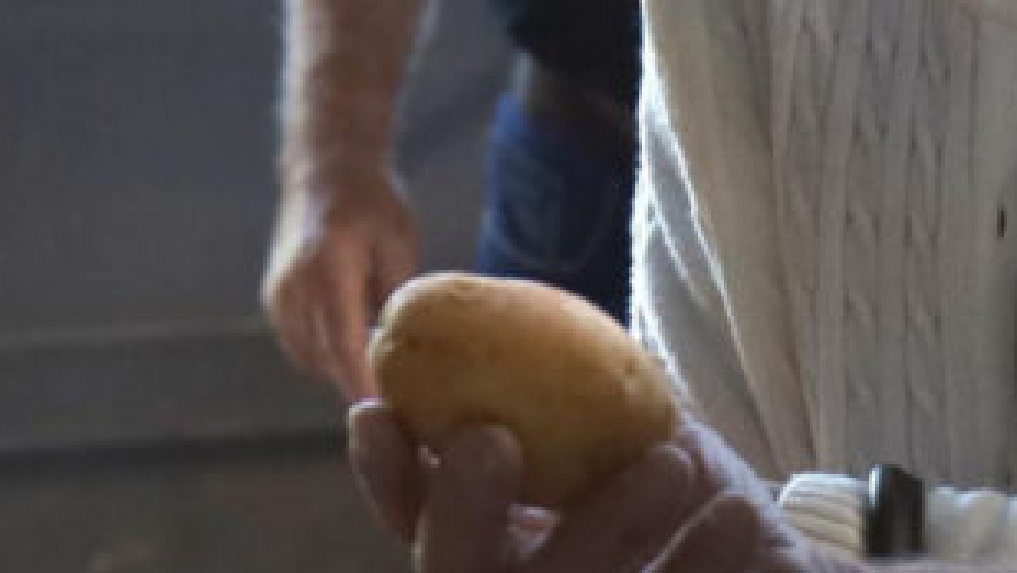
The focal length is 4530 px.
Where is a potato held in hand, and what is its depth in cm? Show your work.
Position in the image: (521, 377)
Endpoints: (380, 321), (663, 436)
Size in pixels = sqrt((663 - 380)**2 + (436 - 321)**2) = 305 px
Real size ~ 9.2 cm
Depth = focal length * real size / size in pixels = 4530 * 9.2 / 305 = 136.6 cm
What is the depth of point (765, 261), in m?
1.55
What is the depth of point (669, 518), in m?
1.33
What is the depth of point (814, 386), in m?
1.55
